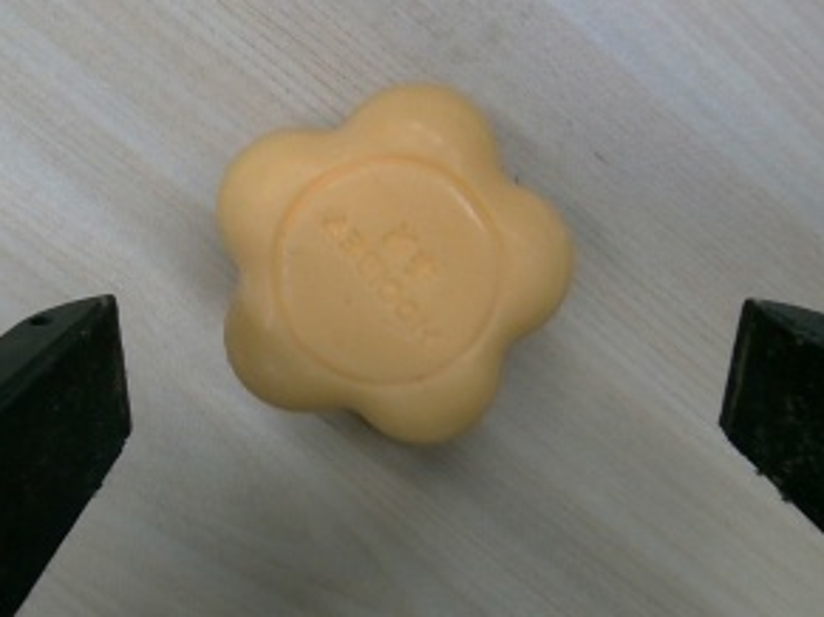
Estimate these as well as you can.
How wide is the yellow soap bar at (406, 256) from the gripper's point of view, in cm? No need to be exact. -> 6 centimetres
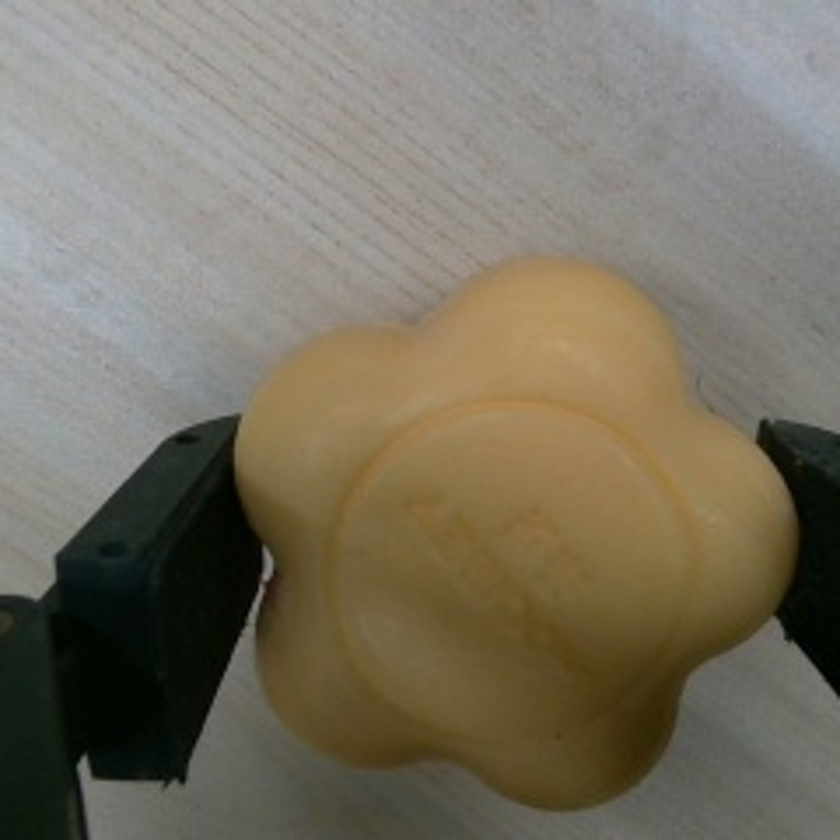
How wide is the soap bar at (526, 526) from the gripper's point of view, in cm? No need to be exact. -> 6 centimetres
